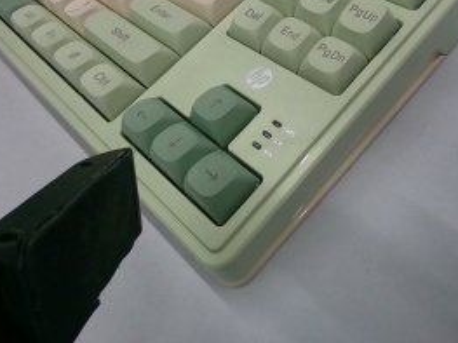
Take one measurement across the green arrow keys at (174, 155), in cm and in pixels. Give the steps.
Actual size ≈ 1.5 cm
Edges: (162, 168), (196, 133)
Size in the image = √((196 − 162)² + (168 − 133)²) = 49 px
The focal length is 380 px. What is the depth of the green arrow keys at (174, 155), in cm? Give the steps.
Distance = focal length × actual size ÷ size in the image = 380 × 1.5 ÷ 49 = 11.6 cm
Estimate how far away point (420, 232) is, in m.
0.125
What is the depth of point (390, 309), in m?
0.114
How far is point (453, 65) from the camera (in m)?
0.160
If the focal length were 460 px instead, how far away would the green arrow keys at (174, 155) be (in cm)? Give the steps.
Distance = focal length × actual size ÷ size in the image = 460 × 1.5 ÷ 49 = 14.1 cm
